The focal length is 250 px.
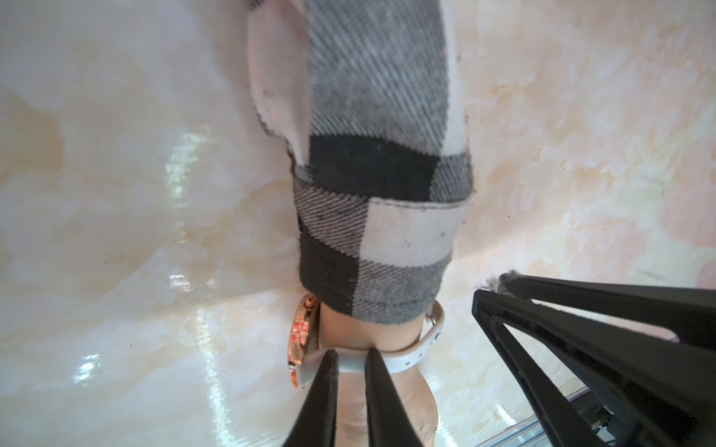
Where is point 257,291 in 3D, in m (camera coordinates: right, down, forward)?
(-0.043, 0.029, 0.109)

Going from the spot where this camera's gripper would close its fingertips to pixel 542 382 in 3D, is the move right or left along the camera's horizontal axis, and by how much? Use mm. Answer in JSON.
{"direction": "right", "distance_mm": 83}

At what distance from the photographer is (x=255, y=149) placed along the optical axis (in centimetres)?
9.1

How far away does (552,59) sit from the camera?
0.408 feet

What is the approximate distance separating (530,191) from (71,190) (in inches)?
8.12

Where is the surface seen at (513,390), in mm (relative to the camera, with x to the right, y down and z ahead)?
(146, 147, 230)

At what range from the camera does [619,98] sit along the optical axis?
15.2cm

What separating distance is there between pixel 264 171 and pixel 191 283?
0.051 m

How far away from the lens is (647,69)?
153 mm

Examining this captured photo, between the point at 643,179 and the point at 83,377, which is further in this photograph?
the point at 643,179

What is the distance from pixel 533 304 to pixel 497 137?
3.07 inches

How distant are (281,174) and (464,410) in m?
0.234

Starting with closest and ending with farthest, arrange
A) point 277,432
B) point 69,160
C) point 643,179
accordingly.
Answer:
1. point 69,160
2. point 277,432
3. point 643,179

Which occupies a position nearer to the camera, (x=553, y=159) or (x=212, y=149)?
(x=212, y=149)

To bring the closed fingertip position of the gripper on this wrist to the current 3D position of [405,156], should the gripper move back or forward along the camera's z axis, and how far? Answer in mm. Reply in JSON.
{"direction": "back", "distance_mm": 37}

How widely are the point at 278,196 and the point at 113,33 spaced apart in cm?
6.2

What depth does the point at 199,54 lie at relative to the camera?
0.252 feet

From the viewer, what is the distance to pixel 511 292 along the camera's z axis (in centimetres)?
16.7

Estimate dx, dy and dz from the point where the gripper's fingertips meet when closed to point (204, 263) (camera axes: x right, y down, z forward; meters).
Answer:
(-0.059, -0.035, 0.002)

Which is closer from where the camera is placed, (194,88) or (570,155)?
(194,88)

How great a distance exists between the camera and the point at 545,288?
0.469ft

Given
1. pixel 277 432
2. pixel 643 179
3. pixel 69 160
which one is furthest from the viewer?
pixel 643 179

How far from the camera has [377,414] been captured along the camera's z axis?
0.212ft

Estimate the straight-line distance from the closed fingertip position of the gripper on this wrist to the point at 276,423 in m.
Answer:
0.082

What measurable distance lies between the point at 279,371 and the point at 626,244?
0.292 m

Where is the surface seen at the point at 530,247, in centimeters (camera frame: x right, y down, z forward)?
(11.8, 1.7, 16.9)

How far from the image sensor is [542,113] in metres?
0.134
